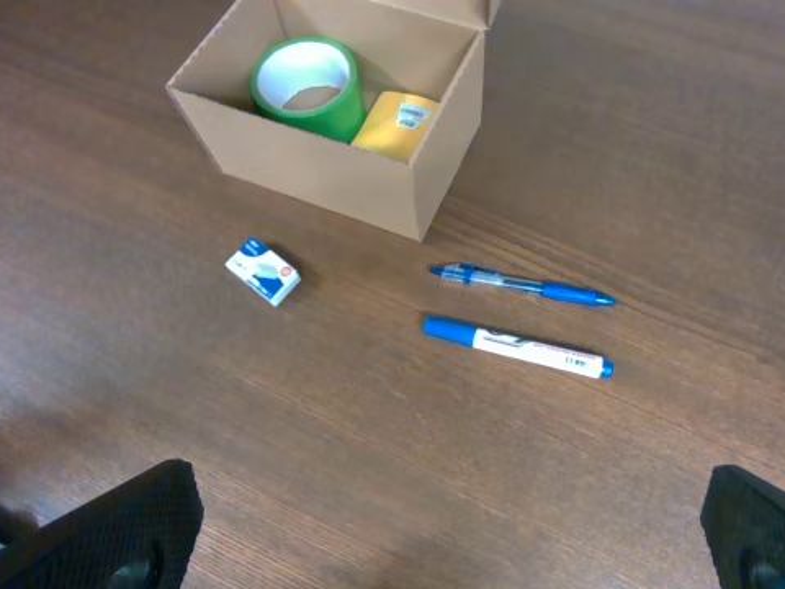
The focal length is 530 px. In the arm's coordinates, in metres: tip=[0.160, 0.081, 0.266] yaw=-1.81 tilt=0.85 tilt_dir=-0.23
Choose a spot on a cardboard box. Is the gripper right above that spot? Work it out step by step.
Cardboard box: at (412, 40)
Spot straight below the gripper: (457, 518)
Offset right in the image: about -0.038 m
Offset up in the image: about 0.357 m
Image right, in the arm's axes = (cos(yaw), sin(yaw)) = (cos(-1.81), sin(-1.81)) = (-0.237, -0.972)
Image up, in the arm's axes = (-sin(yaw), cos(yaw)) = (0.972, -0.237)
Move = offset right * image right + offset up * image up = -0.038 * (-0.237, -0.972) + 0.357 * (0.972, -0.237) = (0.356, -0.048) m
Target = tip + move = (0.160, 0.081) + (0.356, -0.048) = (0.516, 0.033) m
Distance to move = sqrt(0.356^2 + (-0.048)^2) = 0.359 m
Lined up (within 0.02 m)? 0.359 >= 0.02, so no
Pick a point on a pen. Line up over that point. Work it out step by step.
Pen: at (579, 362)
Spot straight below the gripper: (457, 518)
Offset right in the image: about 0.087 m
Offset up in the image: about 0.104 m
Image right, in the arm's axes = (cos(yaw), sin(yaw)) = (cos(-1.81), sin(-1.81)) = (-0.237, -0.972)
Image up, in the arm's axes = (-sin(yaw), cos(yaw)) = (0.972, -0.237)
Move = offset right * image right + offset up * image up = 0.087 * (-0.237, -0.972) + 0.104 * (0.972, -0.237) = (0.080, -0.109) m
Target = tip + move = (0.160, 0.081) + (0.080, -0.109) = (0.240, -0.028) m
Distance to move = sqrt(0.080^2 + (-0.109)^2) = 0.135 m
Lined up before the move (within 0.02 m)? 0.135 >= 0.02, so no
